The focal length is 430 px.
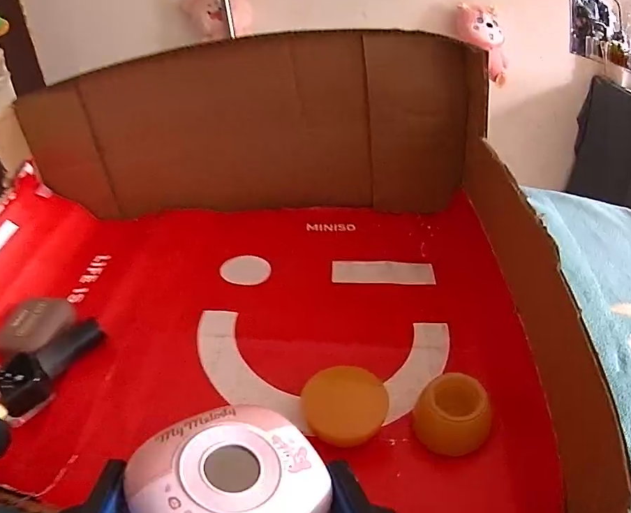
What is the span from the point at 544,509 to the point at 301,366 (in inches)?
5.21

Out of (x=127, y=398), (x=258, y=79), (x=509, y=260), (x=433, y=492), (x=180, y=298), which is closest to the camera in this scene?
(x=433, y=492)

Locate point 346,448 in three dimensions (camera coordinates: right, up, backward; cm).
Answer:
(1.5, -8.0, -16.8)

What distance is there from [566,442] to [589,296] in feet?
0.558

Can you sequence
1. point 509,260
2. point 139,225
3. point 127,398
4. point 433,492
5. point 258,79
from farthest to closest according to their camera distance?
point 139,225
point 258,79
point 509,260
point 127,398
point 433,492

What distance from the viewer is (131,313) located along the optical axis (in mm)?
239

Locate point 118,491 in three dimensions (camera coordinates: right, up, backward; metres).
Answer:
(-0.045, -0.054, -0.081)

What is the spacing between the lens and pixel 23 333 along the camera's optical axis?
0.206m

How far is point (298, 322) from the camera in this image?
0.233 metres

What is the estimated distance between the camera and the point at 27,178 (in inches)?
11.80

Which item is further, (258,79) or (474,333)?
(258,79)

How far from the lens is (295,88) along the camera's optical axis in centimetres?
27.9

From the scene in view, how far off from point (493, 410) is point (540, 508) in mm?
55

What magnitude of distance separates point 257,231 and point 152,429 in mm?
172

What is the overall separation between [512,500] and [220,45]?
0.300 meters

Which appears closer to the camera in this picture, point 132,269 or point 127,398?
point 127,398

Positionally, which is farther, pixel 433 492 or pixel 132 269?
pixel 132 269

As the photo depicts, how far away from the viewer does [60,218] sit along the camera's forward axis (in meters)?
0.315

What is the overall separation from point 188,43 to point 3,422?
51.99 inches

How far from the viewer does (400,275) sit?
0.876ft

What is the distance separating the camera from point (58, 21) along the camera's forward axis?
1104 mm

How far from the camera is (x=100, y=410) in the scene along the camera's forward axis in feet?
0.596

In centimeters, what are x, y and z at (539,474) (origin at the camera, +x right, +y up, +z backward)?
(9.1, -7.5, -13.4)
